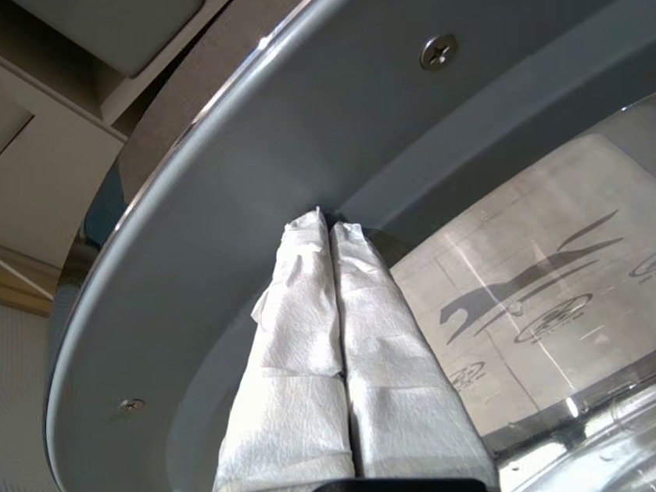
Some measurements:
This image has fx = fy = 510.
Estimate the distance between the camera and pixel 13,179. 36.3 in.
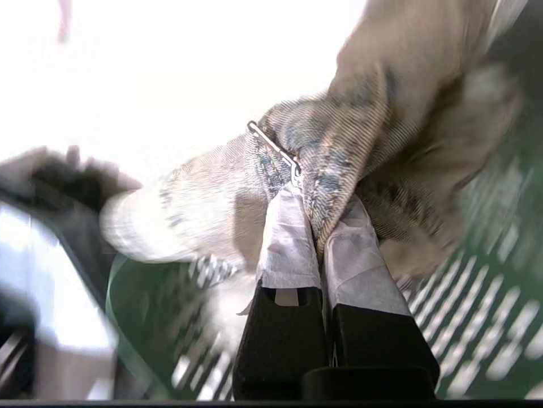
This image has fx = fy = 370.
Estimate the distance between the camera and pixel 235,119. 23.2 in.
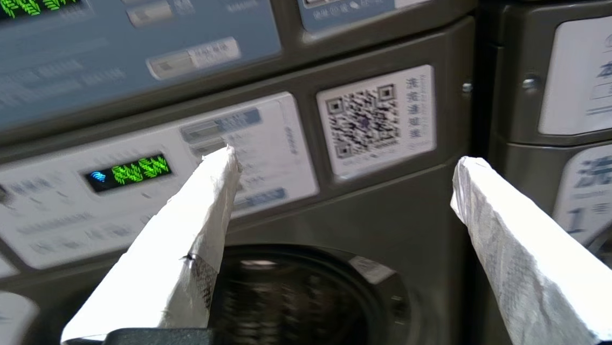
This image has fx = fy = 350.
Estimate the distance between the camera and pixel 606,220. 15.0 in.
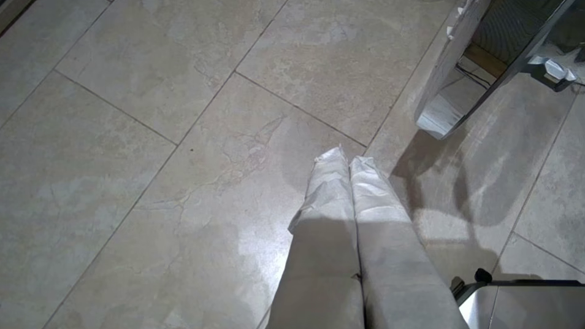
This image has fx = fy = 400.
Estimate the distance between the camera and pixel 299,129. 33.1 in.
